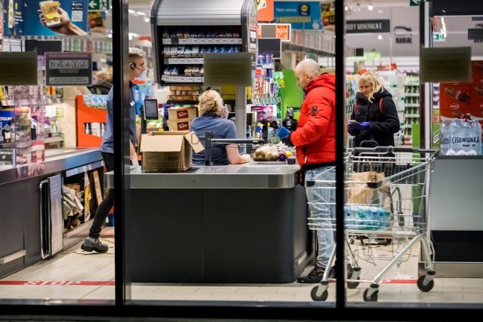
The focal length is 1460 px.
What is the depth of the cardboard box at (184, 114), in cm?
1399.7
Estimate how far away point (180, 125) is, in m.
13.98
